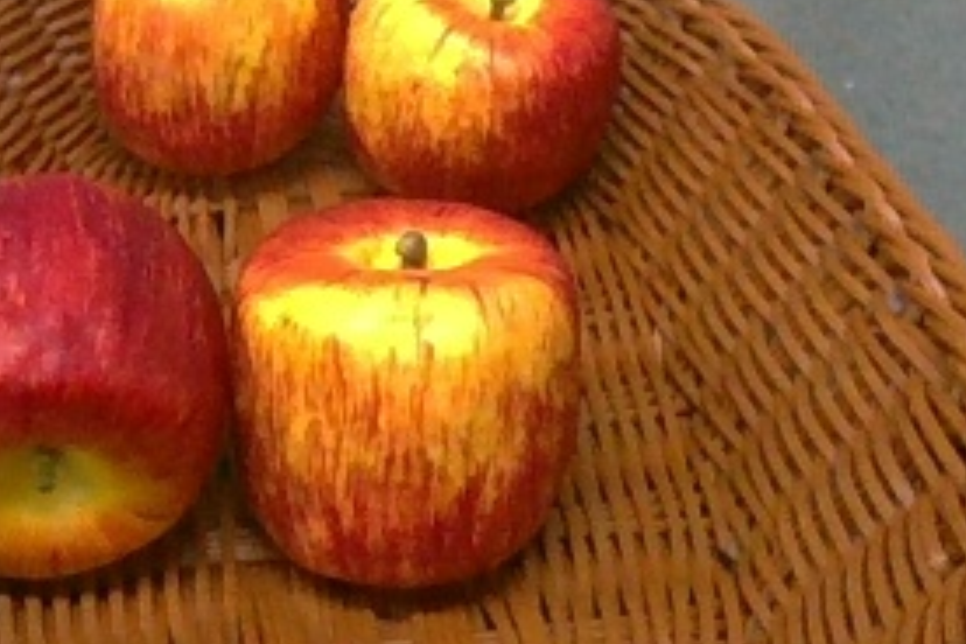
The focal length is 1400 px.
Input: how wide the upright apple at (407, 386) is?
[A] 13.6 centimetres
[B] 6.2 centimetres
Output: B
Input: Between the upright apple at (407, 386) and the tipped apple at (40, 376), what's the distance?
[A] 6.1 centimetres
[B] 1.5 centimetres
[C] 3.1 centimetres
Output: A
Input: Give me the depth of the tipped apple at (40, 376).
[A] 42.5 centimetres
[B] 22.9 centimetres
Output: B
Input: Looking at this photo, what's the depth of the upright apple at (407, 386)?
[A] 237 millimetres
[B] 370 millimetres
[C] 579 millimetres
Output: A
